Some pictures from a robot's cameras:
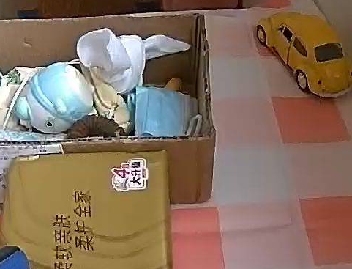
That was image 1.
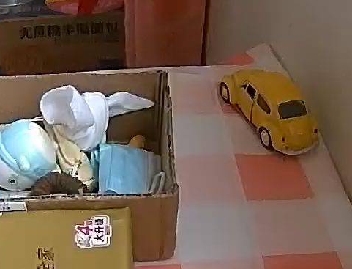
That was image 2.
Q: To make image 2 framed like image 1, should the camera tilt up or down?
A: down
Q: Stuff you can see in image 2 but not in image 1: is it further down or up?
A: up
